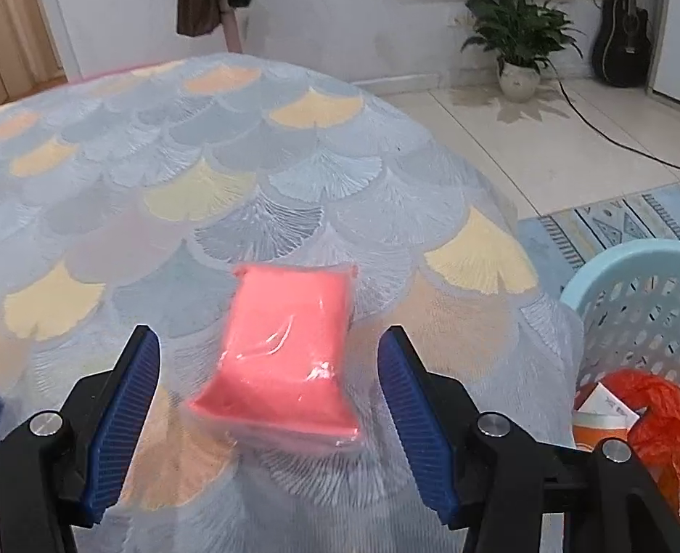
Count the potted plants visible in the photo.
There is one potted plant.

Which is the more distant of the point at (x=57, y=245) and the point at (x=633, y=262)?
The point at (x=633, y=262).

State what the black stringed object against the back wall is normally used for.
Playing music

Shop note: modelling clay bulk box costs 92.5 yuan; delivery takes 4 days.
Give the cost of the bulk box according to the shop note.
92.5 yuan

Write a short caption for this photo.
Pink packet between gripper jaws

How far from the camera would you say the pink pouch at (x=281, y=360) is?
12.9 centimeters.

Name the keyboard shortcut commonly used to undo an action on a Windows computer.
Ctrl+Z

